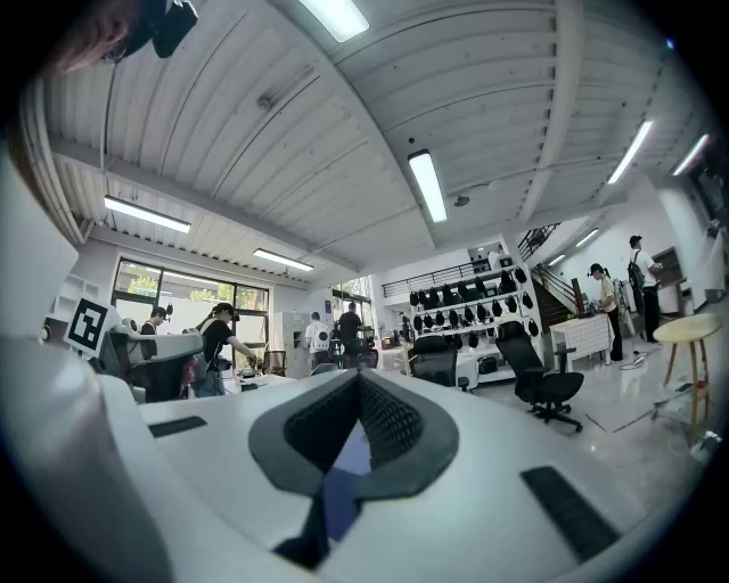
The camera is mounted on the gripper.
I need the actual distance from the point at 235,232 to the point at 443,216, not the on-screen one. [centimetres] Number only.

316.4

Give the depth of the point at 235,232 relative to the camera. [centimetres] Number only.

237.7

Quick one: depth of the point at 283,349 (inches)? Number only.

147.5

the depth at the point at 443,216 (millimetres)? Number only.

2045

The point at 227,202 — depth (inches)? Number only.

68.6

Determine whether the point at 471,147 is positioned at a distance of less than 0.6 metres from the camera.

nope

